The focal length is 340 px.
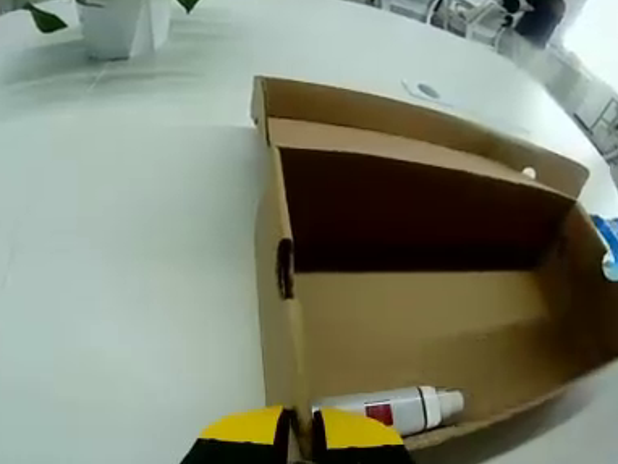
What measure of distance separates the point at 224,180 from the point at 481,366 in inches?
10.10

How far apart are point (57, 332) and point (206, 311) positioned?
10.5cm

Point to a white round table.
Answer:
[10, 251]

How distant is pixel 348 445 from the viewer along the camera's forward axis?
78 millimetres

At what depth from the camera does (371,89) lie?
0.455 meters

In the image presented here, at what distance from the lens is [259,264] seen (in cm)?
20.5

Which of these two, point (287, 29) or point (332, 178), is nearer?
point (332, 178)

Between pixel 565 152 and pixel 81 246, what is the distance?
2.712ft

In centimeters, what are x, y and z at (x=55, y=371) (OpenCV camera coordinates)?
(-15.7, 8.4, 15.5)

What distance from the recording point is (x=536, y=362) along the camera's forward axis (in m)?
0.233

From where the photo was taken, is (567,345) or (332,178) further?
(567,345)

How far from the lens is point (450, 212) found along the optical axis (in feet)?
0.792

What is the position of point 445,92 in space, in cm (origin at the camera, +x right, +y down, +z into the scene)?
(24.0, -24.7, 53.2)

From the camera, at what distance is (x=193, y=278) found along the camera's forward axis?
0.220m

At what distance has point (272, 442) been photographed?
78mm

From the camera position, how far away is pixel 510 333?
24.6 cm

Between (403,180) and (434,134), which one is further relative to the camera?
(434,134)

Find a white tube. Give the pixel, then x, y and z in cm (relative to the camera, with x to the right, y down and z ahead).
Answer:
(392,409), at (4.6, 9.6, 16.4)

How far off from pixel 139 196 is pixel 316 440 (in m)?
0.232

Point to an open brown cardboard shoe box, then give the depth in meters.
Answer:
(432, 267), 0.270 meters
